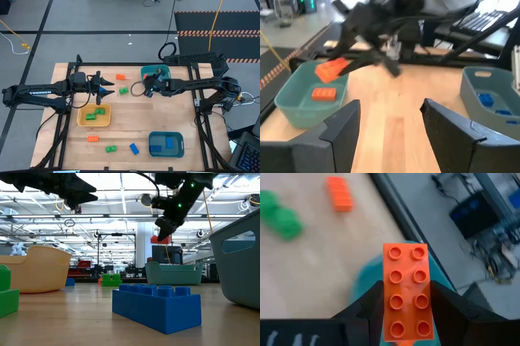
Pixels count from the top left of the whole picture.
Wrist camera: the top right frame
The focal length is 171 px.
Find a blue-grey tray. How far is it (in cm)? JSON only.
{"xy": [492, 102], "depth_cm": 47.0}
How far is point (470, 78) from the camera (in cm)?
52.0
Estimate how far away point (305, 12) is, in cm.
464.0
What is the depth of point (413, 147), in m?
0.372
